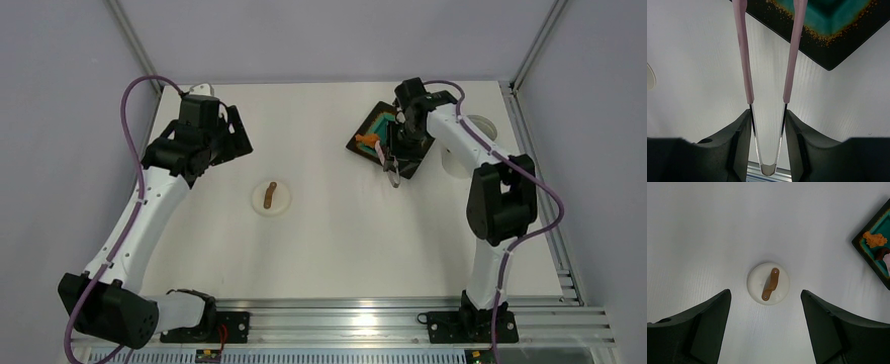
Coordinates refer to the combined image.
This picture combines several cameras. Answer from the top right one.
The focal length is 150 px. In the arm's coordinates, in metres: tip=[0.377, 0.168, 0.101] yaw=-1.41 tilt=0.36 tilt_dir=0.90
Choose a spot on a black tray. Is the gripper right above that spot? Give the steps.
Black tray: at (825, 41)
Going straight down, the gripper lands at: (783, 71)
Error right in the image: about 0.049 m
Error up in the image: about 0.052 m
Image right, in the arm's axes = (cos(yaw), sin(yaw)) = (cos(-1.41), sin(-1.41)) = (0.160, -0.987)
Image up, in the arm's axes = (-sin(yaw), cos(yaw)) = (0.987, 0.160)
Move = error right * image right + error up * image up = 0.049 * (0.160, -0.987) + 0.052 * (0.987, 0.160) = (0.059, -0.040) m
New position = tip + move = (0.377, 0.168) + (0.059, -0.040) = (0.436, 0.128) m
Distance to move = sqrt(0.059^2 + (-0.040)^2) = 0.071 m
Lined up (within 0.02 m)? 0.071 >= 0.02, so no
